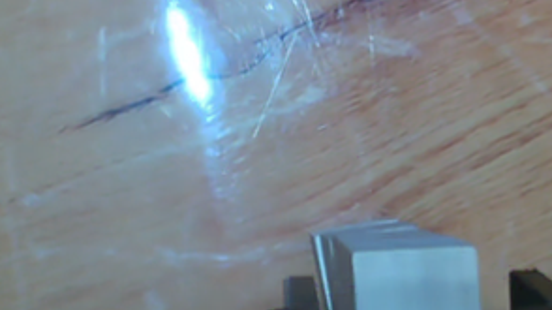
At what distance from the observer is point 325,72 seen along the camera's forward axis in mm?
325

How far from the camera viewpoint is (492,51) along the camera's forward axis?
0.327 m

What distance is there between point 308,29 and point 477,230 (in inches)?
3.93

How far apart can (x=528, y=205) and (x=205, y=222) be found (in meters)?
0.123

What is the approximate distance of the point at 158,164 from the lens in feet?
1.054

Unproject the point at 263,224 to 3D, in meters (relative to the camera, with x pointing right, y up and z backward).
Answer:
(-0.005, -0.026, -0.322)

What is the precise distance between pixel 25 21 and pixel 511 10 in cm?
18.7

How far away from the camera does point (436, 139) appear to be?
326 mm

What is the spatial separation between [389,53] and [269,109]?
0.051 metres

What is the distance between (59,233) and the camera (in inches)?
12.54

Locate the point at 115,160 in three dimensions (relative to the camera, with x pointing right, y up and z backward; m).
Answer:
(-0.061, -0.002, -0.320)

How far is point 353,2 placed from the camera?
1.070ft

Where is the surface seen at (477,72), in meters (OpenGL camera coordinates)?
(0.078, 0.032, -0.327)

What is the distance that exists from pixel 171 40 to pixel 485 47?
121mm

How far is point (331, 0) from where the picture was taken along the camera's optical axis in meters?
0.326

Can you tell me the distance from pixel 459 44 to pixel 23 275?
0.186m

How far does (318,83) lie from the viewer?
1.065ft

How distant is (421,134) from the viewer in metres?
0.326
